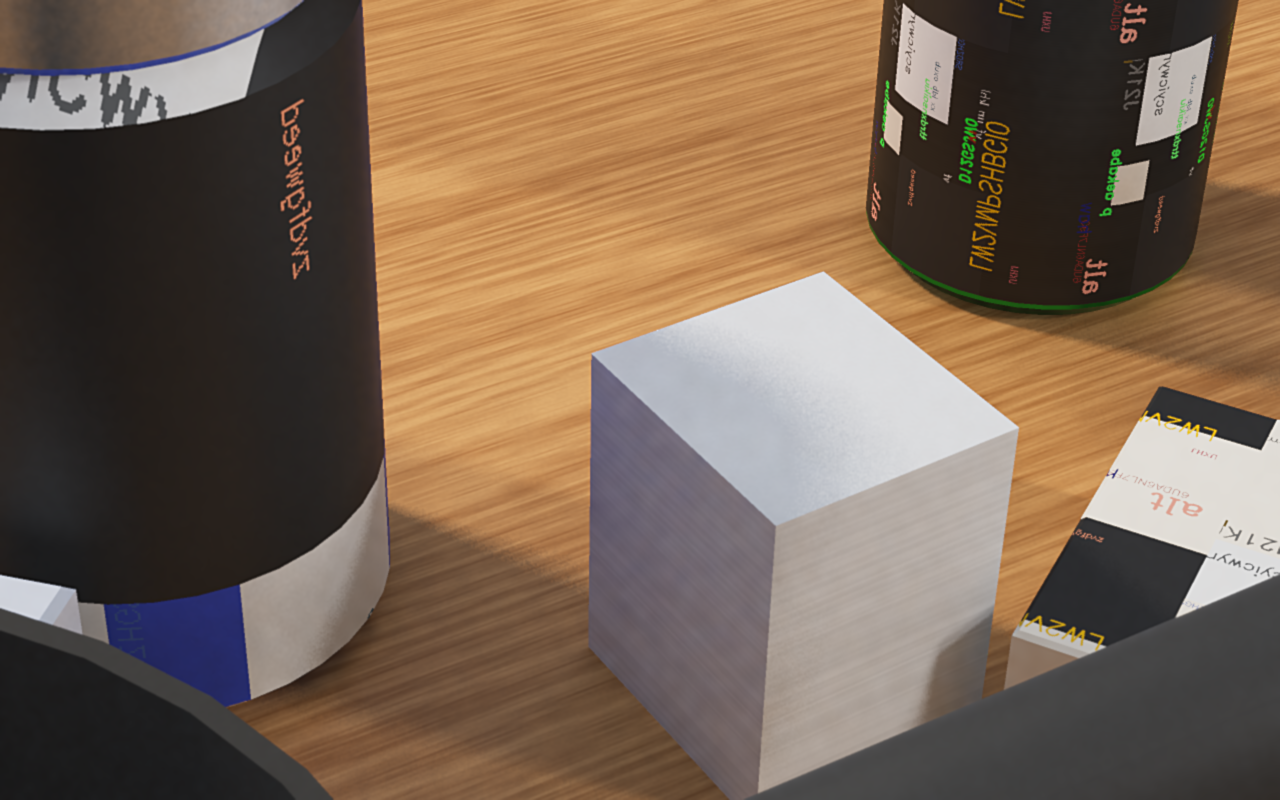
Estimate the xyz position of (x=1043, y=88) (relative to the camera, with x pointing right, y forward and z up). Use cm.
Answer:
(7.3, 44.9, 5.6)

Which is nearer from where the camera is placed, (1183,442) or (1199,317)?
(1183,442)

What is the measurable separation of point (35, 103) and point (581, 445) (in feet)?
0.496

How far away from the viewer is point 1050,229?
0.466 metres

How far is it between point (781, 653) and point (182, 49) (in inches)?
4.62

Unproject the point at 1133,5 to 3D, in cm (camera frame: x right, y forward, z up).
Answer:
(8.7, 43.9, 6.9)

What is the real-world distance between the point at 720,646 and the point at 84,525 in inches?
3.66

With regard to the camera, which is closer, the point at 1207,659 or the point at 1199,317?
the point at 1207,659

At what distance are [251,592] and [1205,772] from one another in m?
0.175

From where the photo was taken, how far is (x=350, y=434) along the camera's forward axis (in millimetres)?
374

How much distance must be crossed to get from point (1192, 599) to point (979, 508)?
38 mm

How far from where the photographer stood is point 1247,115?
1.792ft

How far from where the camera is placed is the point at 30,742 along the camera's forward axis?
0.270 metres

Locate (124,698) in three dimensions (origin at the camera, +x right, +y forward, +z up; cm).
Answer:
(-5.3, 25.8, -3.1)

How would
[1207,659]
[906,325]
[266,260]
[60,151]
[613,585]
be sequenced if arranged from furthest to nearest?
[906,325]
[613,585]
[266,260]
[60,151]
[1207,659]

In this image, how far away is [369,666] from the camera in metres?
0.398

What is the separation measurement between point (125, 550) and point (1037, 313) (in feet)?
0.648

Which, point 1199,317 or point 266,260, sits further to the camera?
point 1199,317

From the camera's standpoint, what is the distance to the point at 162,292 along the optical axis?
0.335 meters

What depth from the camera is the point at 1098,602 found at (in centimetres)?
37.1

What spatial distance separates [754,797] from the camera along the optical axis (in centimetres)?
23.9

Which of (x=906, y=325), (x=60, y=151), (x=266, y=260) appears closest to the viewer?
(x=60, y=151)

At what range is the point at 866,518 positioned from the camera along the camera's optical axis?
347mm
